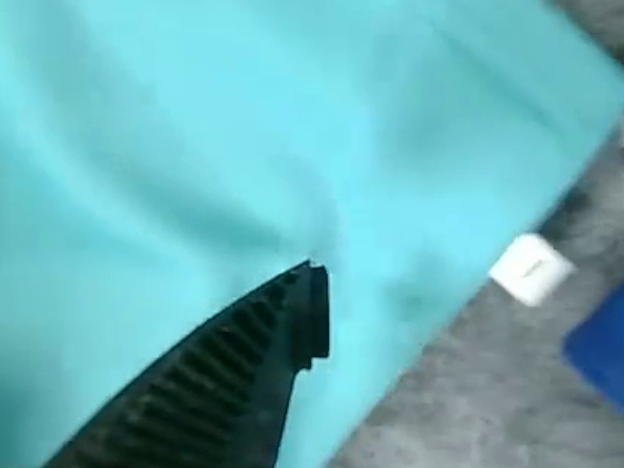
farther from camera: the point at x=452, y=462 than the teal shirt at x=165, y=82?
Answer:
Yes
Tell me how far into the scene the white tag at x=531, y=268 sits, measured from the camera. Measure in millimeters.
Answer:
Around 167 mm.
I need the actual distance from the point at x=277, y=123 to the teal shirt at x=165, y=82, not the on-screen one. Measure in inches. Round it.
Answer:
1 in
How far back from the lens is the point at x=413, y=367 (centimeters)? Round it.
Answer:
I'd estimate 18 cm.
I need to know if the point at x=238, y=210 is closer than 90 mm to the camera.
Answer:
No
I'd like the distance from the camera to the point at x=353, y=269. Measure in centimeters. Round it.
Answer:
The depth is 17 cm.
